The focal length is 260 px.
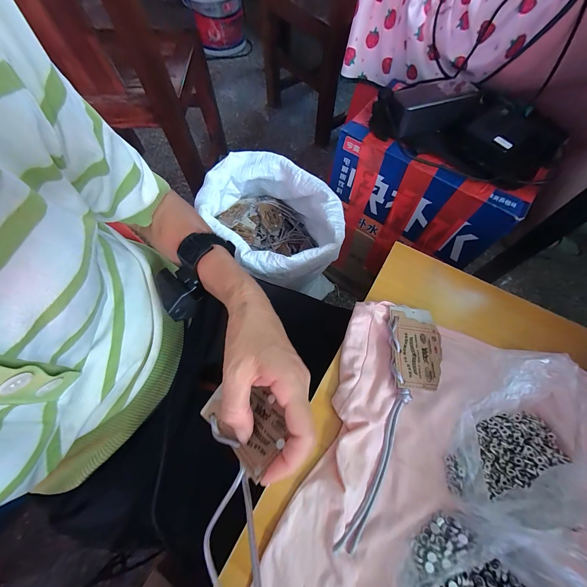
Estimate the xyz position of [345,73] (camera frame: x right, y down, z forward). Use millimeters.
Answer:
(126, -534, 621)

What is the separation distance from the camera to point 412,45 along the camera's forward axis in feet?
1.655

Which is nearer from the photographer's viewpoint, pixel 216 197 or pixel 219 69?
pixel 216 197

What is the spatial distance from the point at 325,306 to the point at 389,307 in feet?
0.543

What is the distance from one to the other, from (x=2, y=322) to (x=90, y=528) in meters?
0.286

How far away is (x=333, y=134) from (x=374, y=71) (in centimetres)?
49.9

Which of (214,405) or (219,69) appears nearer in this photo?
(214,405)

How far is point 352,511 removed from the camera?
219mm

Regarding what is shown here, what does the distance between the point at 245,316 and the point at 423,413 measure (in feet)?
0.659

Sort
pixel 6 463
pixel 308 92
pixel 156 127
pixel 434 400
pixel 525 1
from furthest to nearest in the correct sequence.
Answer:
pixel 308 92, pixel 156 127, pixel 525 1, pixel 434 400, pixel 6 463

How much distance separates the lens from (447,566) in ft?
0.669

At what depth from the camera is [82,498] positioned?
11.36 inches

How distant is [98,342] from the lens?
0.261m

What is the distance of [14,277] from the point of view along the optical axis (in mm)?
155

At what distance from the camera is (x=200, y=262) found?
264 millimetres

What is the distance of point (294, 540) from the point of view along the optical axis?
215mm

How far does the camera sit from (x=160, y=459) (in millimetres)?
328

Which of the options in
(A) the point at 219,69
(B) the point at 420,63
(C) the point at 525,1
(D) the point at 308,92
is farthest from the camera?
(A) the point at 219,69

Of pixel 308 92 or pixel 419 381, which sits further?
pixel 308 92

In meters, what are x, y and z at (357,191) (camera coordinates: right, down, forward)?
(0.133, -0.212, 0.536)

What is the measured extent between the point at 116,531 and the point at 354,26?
0.937m

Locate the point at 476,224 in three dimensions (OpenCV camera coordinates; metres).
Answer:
(0.305, -0.115, 0.427)

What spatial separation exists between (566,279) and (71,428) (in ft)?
4.443
